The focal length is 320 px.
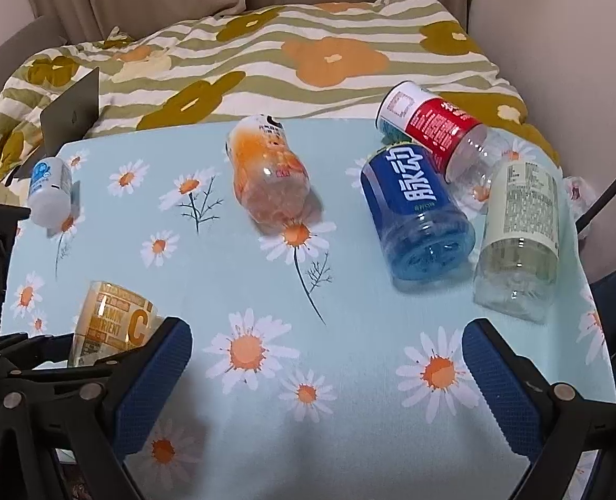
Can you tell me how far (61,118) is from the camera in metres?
0.64

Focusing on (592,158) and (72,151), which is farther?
(592,158)

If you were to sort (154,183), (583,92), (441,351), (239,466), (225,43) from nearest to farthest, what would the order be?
1. (239,466)
2. (441,351)
3. (154,183)
4. (583,92)
5. (225,43)

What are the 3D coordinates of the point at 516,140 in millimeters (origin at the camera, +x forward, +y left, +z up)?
(293, -234, 120)

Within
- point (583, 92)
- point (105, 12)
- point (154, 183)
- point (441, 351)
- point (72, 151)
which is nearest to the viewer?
point (441, 351)

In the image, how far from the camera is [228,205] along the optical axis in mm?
295

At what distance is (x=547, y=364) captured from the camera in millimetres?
181

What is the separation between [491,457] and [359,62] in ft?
2.83

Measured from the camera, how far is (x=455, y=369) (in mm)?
196

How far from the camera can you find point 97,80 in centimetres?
75.3

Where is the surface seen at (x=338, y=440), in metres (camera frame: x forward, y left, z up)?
(0.182, -0.018, -0.124)

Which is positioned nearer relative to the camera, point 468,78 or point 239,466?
point 239,466

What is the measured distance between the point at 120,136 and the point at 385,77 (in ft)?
2.00

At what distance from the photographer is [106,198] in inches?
12.84

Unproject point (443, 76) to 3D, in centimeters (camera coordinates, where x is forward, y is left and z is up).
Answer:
(65.3, -32.7, 42.1)

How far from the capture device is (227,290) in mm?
250

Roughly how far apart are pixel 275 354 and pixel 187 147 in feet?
0.86

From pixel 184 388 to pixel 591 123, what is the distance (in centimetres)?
87.4

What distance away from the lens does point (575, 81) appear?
19.59 inches

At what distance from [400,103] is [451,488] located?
31.4 cm

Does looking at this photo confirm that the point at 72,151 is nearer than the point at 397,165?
No

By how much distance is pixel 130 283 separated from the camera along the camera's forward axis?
26.3cm

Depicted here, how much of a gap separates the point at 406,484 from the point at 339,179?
0.26 meters
